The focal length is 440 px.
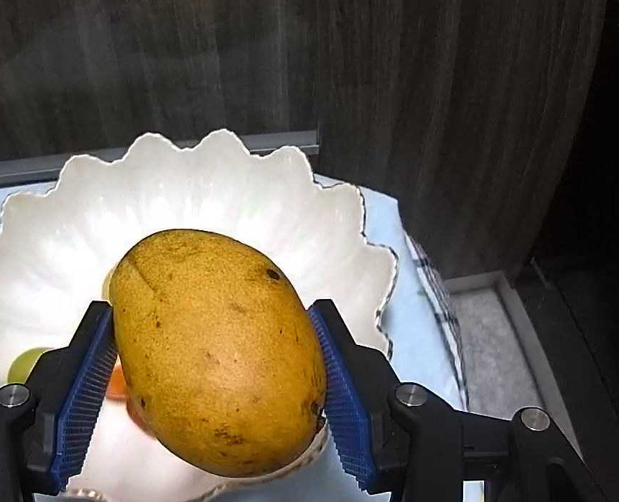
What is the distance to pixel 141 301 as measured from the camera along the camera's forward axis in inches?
4.05

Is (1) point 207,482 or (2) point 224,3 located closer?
(1) point 207,482

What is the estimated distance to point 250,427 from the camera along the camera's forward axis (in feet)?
0.28

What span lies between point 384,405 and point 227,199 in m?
0.28

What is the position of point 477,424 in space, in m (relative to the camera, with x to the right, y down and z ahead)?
(0.036, 0.036, 0.082)

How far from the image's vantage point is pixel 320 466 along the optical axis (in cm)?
22.8

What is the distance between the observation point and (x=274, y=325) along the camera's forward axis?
9.7cm

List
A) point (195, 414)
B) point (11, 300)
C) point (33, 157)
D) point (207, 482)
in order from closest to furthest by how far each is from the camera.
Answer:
point (195, 414) < point (207, 482) < point (11, 300) < point (33, 157)

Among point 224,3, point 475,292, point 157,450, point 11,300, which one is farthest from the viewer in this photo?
point 475,292

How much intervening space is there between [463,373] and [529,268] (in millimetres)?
579

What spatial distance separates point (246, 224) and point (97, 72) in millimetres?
292

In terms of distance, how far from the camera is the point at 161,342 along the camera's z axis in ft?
0.31

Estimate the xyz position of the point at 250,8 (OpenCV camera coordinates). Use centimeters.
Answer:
(-5.4, -26.1, 42.6)

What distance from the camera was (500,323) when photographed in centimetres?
87.4

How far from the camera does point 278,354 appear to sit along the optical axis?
9.4cm

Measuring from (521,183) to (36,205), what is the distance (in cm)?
69.0

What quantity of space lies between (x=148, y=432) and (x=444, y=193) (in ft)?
1.84

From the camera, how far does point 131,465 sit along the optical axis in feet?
0.70

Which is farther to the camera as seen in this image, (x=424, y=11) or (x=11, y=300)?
(x=424, y=11)

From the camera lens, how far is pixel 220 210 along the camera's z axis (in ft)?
1.11

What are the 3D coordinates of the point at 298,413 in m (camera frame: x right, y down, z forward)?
(-0.001, 0.035, 0.091)

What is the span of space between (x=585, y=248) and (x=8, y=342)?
0.72m
